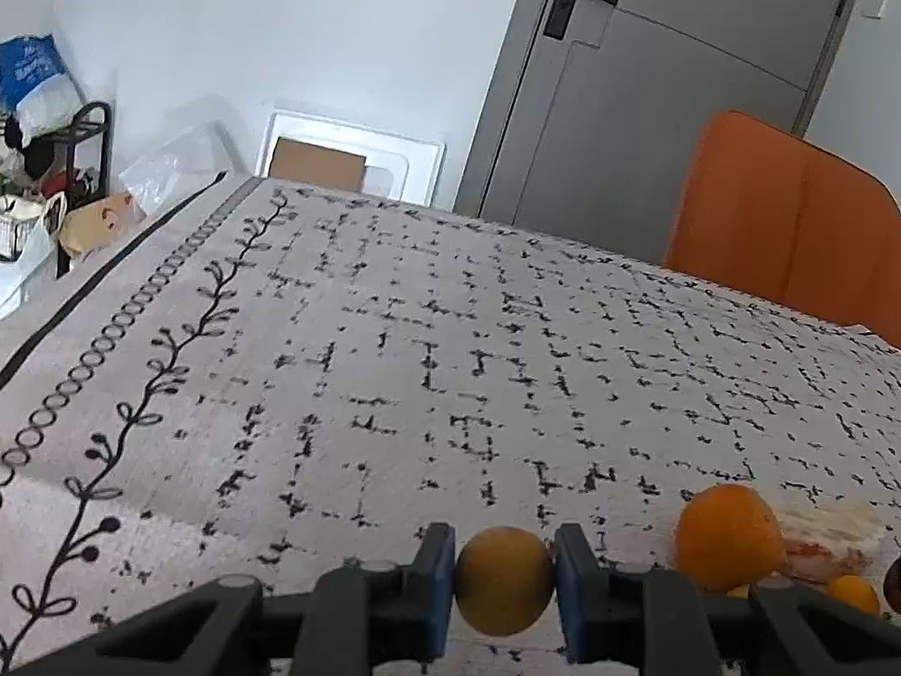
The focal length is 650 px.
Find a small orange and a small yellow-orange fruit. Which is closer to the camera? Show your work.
Small orange: at (730, 544), depth ~ 20.2 cm
Small yellow-orange fruit: at (502, 568), depth ~ 13.2 cm
Comparison: 13.2 < 20.2
Closer: small yellow-orange fruit
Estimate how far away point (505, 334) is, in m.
0.338
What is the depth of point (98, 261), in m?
0.283
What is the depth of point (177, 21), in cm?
131.3
